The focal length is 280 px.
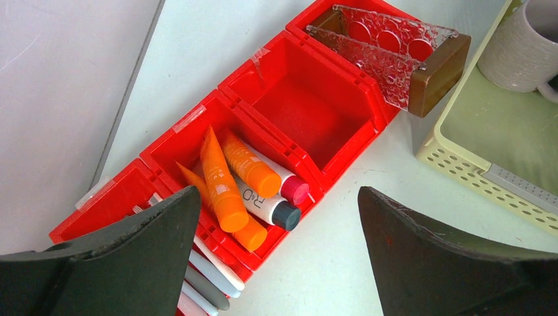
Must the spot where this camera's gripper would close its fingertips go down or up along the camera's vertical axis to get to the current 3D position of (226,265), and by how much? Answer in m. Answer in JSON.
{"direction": "down", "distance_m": 0.093}

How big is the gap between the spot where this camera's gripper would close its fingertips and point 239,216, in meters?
0.13

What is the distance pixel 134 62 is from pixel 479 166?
0.55m

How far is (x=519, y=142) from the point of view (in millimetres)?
377

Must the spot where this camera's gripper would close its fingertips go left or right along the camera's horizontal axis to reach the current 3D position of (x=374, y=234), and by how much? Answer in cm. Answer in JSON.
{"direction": "right", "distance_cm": 4.2}

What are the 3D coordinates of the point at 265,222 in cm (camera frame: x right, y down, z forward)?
(-1.7, 7.1, 31.3)

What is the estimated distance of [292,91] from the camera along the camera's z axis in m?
0.42

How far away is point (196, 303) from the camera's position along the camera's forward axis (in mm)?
286

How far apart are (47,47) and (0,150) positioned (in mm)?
139

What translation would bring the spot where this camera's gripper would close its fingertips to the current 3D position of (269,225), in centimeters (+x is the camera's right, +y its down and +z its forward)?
(-1.1, 5.4, 15.9)

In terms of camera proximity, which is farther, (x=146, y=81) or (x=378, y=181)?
(x=146, y=81)

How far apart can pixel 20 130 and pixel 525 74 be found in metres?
0.64

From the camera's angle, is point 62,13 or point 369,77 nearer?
point 369,77

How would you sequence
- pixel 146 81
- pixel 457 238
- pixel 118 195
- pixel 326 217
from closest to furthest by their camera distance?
pixel 457 238 < pixel 118 195 < pixel 326 217 < pixel 146 81

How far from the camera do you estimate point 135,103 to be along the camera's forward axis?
1.454 ft

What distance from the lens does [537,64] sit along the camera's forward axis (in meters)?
0.35

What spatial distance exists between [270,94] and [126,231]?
35.4cm

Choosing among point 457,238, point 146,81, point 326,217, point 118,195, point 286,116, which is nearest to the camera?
point 457,238

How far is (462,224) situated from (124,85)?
0.57m

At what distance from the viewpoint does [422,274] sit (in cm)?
8.1

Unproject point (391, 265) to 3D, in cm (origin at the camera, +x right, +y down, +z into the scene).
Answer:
(4.1, 4.0, 10.5)

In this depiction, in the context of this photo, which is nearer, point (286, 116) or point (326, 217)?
point (326, 217)

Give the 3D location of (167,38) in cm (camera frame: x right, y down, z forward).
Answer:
(-19.6, -20.7, 48.6)

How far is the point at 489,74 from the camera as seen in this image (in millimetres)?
398

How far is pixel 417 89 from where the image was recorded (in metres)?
0.29

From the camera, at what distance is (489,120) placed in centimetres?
38.8

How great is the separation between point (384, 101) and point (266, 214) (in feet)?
0.65
